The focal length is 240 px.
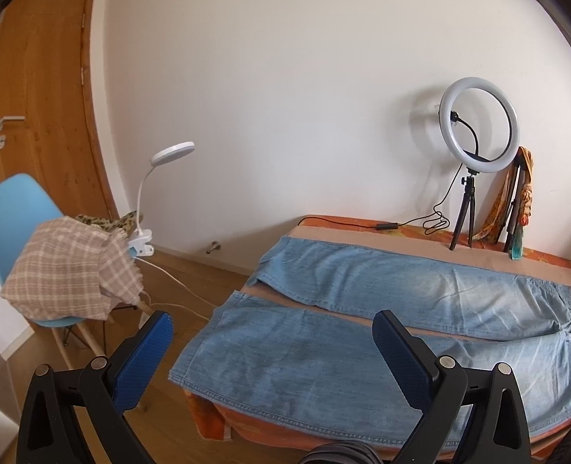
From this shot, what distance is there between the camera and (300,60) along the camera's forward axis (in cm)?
57.4

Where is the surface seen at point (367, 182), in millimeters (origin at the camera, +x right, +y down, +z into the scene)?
(255, -155, 699)

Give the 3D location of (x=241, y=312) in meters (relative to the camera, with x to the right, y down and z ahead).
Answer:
(-0.080, 0.146, 0.411)

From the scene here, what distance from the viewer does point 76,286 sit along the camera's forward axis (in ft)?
1.099

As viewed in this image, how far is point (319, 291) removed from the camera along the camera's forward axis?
1.533 feet

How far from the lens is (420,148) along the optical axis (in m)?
0.582

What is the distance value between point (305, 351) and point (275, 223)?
0.620 m

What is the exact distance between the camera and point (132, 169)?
42.80 inches

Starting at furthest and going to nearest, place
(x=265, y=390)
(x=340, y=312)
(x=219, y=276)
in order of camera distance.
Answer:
1. (x=219, y=276)
2. (x=340, y=312)
3. (x=265, y=390)

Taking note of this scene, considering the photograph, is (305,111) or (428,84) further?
(305,111)

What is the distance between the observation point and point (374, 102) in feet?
1.867

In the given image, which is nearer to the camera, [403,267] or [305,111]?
[403,267]

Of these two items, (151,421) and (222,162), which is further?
(222,162)

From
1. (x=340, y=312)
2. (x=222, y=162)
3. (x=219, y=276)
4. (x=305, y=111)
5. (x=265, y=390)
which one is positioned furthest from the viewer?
(x=219, y=276)

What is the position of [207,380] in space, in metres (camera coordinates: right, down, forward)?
(-0.119, 0.229, 0.303)

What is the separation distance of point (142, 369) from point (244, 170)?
0.831 metres

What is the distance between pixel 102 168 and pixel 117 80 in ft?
1.709

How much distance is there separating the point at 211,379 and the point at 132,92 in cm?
121.7

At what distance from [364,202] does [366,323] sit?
17.72 inches

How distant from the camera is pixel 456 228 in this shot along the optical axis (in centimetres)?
55.5

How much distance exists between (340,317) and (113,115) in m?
1.417

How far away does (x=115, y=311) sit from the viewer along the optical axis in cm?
89.1

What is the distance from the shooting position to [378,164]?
657 millimetres
